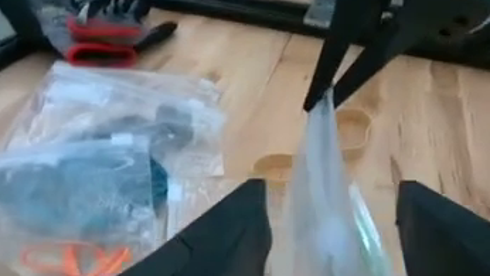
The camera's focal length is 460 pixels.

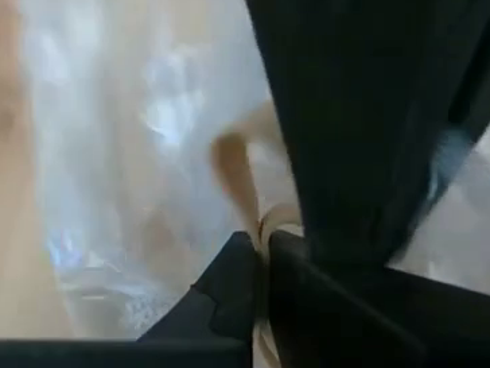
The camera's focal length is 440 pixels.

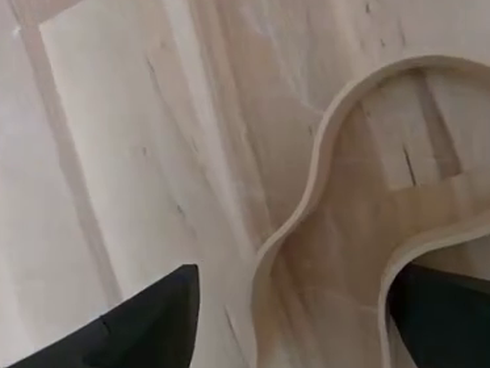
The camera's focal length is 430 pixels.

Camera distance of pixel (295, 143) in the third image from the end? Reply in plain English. From the look of it, pixel (295, 143) in the third image from the end is 44.9 centimetres from the camera.
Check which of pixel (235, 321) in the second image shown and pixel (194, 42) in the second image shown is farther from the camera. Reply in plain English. For pixel (235, 321) in the second image shown versus pixel (194, 42) in the second image shown, the deeper object is pixel (194, 42) in the second image shown.
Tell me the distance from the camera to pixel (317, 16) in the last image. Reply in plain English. The estimated depth of pixel (317, 16) in the last image from the camera is 9.6 centimetres.
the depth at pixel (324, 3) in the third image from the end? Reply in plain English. From where the picture was taken, pixel (324, 3) in the third image from the end is about 71.5 centimetres away.
